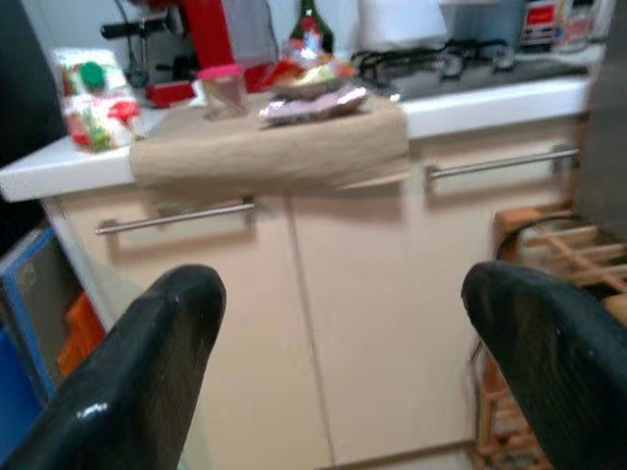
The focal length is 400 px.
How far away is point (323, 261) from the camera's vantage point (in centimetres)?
58.5

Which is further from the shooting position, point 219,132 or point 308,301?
point 308,301

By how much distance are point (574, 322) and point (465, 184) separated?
1.702 feet

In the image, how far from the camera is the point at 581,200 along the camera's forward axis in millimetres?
519

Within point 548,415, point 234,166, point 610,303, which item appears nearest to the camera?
point 548,415

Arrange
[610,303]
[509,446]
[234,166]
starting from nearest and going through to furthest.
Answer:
[610,303] → [234,166] → [509,446]

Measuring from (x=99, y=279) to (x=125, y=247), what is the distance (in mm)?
68

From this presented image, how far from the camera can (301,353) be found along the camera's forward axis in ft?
2.195

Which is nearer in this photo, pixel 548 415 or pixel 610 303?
pixel 548 415

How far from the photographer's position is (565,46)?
0.747 m

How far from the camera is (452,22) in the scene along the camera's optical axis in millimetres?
759

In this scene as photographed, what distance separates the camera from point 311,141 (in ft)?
1.554

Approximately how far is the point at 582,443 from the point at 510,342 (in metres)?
0.023

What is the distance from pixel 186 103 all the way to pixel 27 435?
0.778 meters

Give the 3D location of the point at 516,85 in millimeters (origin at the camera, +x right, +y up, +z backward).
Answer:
(269, 200, -523)

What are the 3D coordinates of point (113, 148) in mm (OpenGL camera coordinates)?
(-247, 108, -489)

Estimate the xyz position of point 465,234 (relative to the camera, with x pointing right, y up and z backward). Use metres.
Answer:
(0.225, 0.002, -0.589)

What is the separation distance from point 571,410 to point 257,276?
21.09 inches

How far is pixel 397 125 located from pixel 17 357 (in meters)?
0.531

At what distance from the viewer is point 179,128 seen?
1.772ft

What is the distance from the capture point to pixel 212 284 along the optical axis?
3.73 inches

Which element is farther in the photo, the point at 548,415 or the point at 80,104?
the point at 80,104

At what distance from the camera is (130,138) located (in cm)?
50.2
